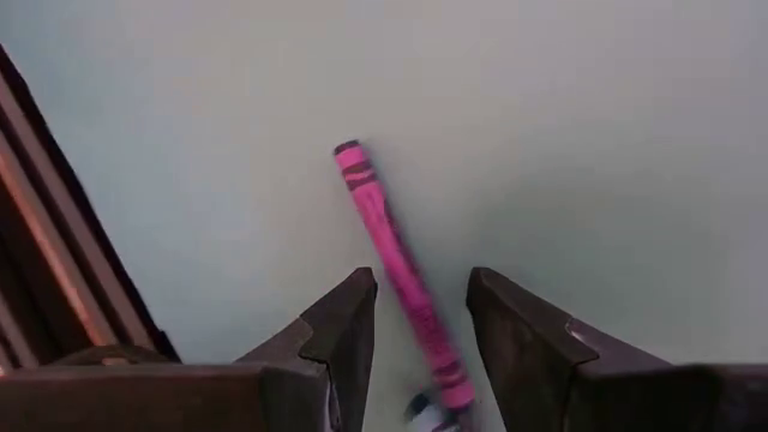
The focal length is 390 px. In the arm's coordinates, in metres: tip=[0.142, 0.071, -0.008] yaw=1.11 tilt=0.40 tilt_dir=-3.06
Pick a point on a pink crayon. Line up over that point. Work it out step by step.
Pink crayon: pixel (396, 276)
Spot straight below the gripper: (423, 287)
Offset right in the picture ≈ -0.006 m
Offset up in the picture ≈ 0.004 m
Picture right, in the arm's axes = (cos(yaw), sin(yaw)) = (cos(1.11), sin(1.11)) = (0.445, 0.896)
Picture up, in the arm's axes = (-sin(yaw), cos(yaw)) = (-0.896, 0.445)
Move = offset right × picture right + offset up × picture up = -0.006 × (0.445, 0.896) + 0.004 × (-0.896, 0.445) = (-0.006, -0.004) m
New position = tip + move = (0.142, 0.071) + (-0.006, -0.004) = (0.136, 0.067) m
Length of the move = √((-0.006)² + (-0.004)²) = 0.007 m
Lined up to begin with (within 0.02 m)? 0.007 < 0.02, so yes
